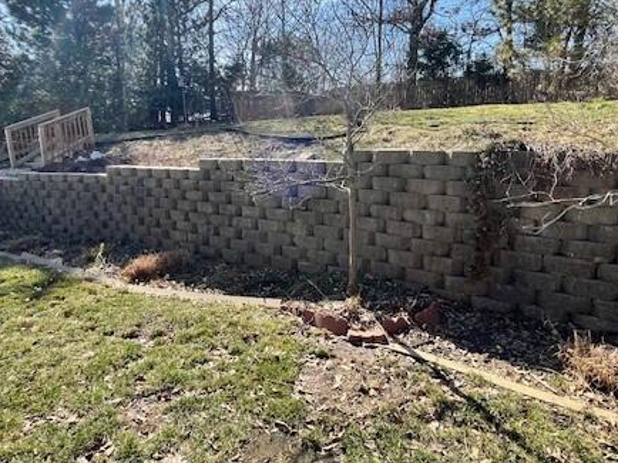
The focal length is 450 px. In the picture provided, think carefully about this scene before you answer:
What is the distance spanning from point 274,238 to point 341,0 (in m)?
2.50

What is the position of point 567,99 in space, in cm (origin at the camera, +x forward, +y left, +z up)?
(679, -398, 205)

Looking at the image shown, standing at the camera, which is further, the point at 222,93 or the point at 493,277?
the point at 222,93

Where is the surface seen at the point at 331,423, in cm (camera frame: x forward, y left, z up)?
(241, -11, -100)

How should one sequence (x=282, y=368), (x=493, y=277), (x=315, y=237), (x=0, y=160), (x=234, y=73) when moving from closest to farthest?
1. (x=282, y=368)
2. (x=493, y=277)
3. (x=315, y=237)
4. (x=0, y=160)
5. (x=234, y=73)

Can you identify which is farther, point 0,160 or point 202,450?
point 0,160

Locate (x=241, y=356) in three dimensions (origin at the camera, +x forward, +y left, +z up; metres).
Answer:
(3.10, 0.46, -0.85)

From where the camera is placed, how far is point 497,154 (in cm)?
347

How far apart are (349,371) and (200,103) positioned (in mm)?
13402

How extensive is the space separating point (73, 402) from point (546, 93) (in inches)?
305

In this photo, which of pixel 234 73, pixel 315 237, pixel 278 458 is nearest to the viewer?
pixel 278 458

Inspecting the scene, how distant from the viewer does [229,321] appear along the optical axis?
3653 millimetres

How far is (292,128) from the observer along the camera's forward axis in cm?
731

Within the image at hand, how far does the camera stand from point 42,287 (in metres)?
4.71

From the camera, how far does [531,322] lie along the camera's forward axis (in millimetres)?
3481

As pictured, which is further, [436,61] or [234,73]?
[234,73]

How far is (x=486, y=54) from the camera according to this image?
1112 cm

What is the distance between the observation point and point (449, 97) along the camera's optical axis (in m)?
10.6

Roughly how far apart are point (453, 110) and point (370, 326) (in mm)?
5101

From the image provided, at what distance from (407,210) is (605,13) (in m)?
2.86

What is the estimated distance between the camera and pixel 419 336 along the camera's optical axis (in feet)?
11.2

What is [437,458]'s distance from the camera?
7.10 ft

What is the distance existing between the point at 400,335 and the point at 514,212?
1.30 m
